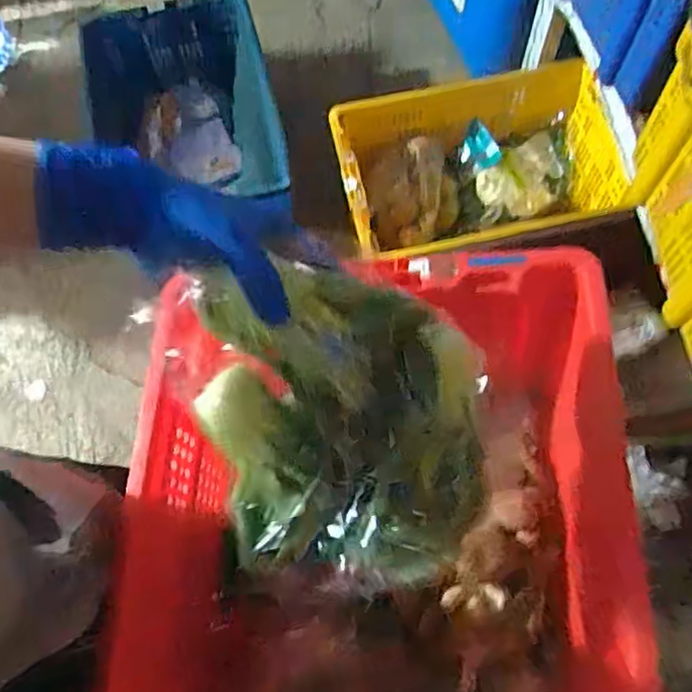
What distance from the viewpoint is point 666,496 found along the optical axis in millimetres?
1055

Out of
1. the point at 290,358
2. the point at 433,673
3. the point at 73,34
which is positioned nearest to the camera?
the point at 290,358

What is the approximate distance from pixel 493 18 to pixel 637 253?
33.75 inches

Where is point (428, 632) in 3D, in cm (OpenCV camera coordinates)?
(8.1, 28.0, 63.7)

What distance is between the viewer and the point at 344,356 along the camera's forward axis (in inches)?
17.71

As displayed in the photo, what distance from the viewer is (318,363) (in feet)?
1.46

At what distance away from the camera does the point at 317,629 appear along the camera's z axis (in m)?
0.66

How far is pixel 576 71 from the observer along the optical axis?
1487 mm

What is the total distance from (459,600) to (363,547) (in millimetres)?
232

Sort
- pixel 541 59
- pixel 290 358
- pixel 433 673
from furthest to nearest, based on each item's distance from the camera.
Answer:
1. pixel 541 59
2. pixel 433 673
3. pixel 290 358

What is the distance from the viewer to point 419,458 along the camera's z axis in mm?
446

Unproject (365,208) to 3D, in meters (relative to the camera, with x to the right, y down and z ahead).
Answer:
(0.043, -0.298, 1.410)

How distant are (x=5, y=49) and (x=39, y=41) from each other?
14.4 cm

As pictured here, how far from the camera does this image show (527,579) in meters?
0.63

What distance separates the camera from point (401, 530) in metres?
0.44

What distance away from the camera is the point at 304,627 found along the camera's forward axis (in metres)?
0.66

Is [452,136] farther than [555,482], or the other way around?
[452,136]

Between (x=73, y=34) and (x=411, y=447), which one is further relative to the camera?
(x=73, y=34)

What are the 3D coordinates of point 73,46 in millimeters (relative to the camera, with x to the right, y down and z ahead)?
(-881, -969, 2104)

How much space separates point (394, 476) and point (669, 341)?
1261mm

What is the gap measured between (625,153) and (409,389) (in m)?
1.29

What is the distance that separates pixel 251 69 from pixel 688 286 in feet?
4.02
